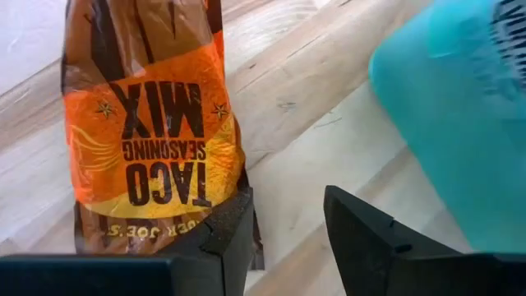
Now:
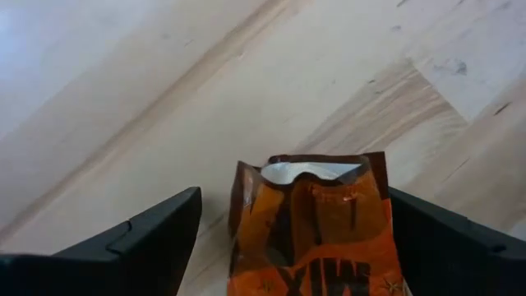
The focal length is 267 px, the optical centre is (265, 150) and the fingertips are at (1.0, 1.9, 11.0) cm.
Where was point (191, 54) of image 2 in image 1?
out of view
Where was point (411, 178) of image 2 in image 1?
[260, 50]
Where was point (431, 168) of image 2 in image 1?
[281, 43]
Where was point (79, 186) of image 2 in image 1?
out of view
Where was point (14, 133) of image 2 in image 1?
out of view
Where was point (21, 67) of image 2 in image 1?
out of view
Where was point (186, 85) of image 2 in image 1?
out of view
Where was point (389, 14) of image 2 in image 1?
out of view
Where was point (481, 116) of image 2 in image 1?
[328, 5]
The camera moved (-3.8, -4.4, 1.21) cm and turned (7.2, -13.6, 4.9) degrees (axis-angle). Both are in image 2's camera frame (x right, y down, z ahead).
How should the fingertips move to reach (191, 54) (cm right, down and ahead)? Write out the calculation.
In image 1: out of view, so can't triangulate
Depth by eye ≈ 11.6 cm
Right of the camera = (x - centre x) × depth / focal length = (191 - 265) × 11.6 / 267 = -3.2 cm
Down from the camera = (y - centre y) × depth / focal length = (54 - 150) × 11.6 / 267 = -4.2 cm
Offset = (right, down, depth) - fingertips = (-3.2, -4.2, 11.6) - (1.0, 1.9, 11.0) = (-4.2, -6.1, 0.6) cm
Between the fingers? no
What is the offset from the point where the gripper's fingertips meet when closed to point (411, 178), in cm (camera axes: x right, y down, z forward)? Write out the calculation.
In image 1: (260, 50)
Lens distortion: small
Corrected for the turn = (260, 50) rotated by (-7.2, 13.6, -4.9) degrees = (316, 83)
Parallax in x = 316 - 411 = -95 px
Pixels from centre = 316 - 265 = 51 px
Depth = (focal length × move right - pixels from centre × move ahead) / parallax = (267 × (-3.8) - 51 × 1.21) / (-95) = (-1014.6 - 61.71) / (-95) = -1076.31 / (-95) = 11.3 cm
Right of the camera = (x - centre x) × depth / focal length = (411 - 265) × 11.3 / 267 = 6.2 cm
Down from the camera = (y - centre y) × depth / focal length = (178 - 150) × 11.3 / 267 = 1.2 cm
Offset = (right, down, depth) - fingertips = (6.2, 1.2, 11.3) - (1.0, 1.9, 11.0) = (5.2, -0.7, 0.3) cm
Between the fingers? no
